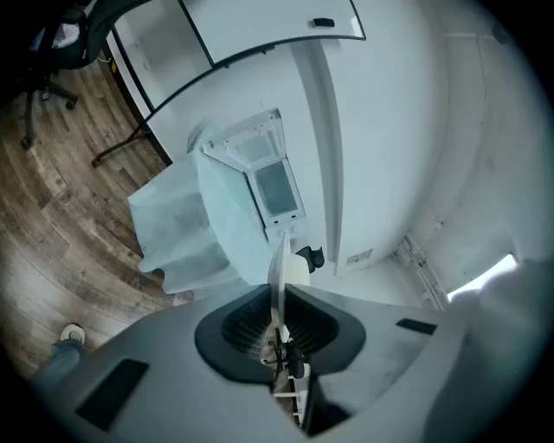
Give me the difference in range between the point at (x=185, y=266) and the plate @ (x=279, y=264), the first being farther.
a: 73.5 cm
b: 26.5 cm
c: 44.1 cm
b
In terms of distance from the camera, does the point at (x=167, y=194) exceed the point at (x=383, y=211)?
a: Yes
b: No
b
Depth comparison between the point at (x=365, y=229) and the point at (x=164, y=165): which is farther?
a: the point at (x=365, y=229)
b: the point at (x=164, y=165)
a
